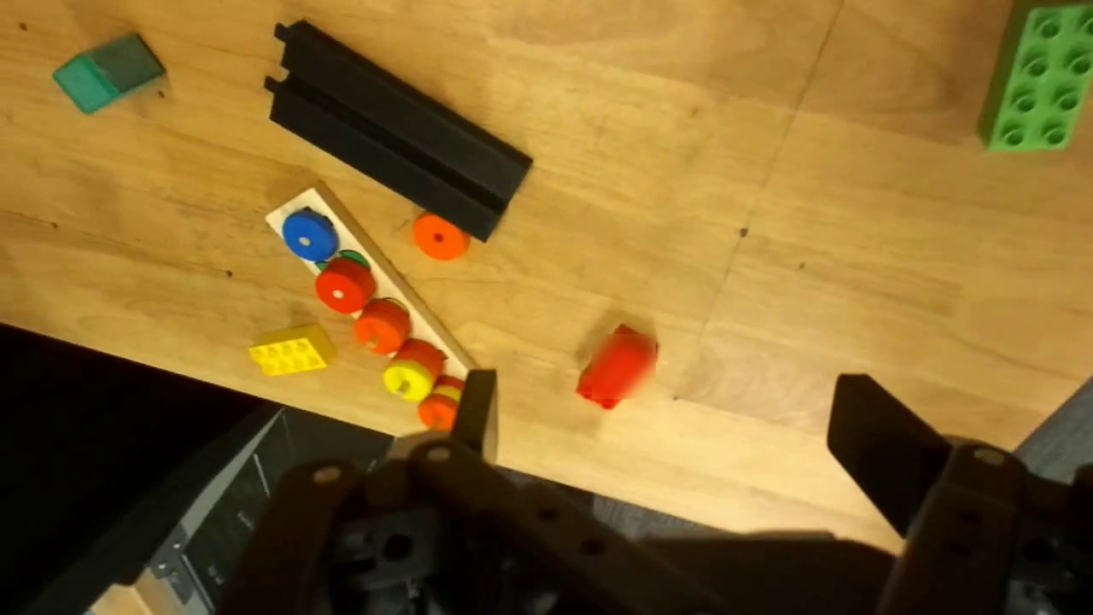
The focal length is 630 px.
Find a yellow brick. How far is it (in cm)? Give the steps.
Pixel: (293, 349)
Opposite edges: (251, 357), (331, 344)
Size in pixels = sqrt((331 - 251)^2 + (357 - 344)^2) = 81 px
Actual size: about 6.9 cm
Distance from the camera = focal length * actual size / size in pixels = 630 * 6.9 / 81 = 53.7 cm
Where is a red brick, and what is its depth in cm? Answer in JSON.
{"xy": [619, 366], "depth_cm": 42.9}
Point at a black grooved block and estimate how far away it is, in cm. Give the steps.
Pixel: (401, 137)
Opposite edges: (280, 66), (508, 204)
Size in pixels = sqrt((508 - 280)^2 + (204 - 66)^2) = 267 px
Actual size: about 15.1 cm
Distance from the camera = focal length * actual size / size in pixels = 630 * 15.1 / 267 = 35.6 cm
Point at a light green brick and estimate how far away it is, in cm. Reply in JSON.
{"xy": [1037, 80], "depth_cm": 27.3}
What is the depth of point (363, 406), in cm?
56.4
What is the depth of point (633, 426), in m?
0.502
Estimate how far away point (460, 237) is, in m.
0.411
